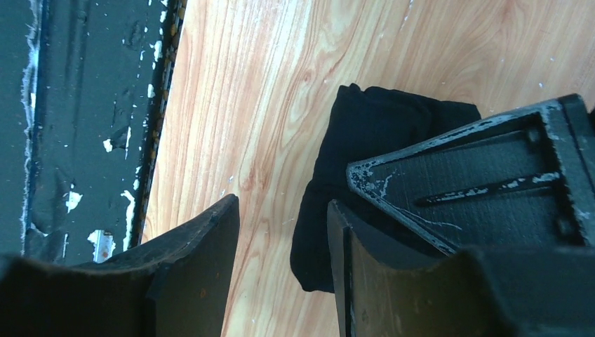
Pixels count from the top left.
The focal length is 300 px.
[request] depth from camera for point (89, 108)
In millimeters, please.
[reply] Maybe 174 mm.
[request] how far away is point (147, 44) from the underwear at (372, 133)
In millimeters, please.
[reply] I'd say 134 mm.
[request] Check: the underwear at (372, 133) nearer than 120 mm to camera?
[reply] Nope.
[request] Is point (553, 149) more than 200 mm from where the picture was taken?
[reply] Nope.
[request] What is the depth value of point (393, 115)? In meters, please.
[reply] The camera is 0.160 m from point (393, 115).
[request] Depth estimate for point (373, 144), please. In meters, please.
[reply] The depth is 0.159 m.
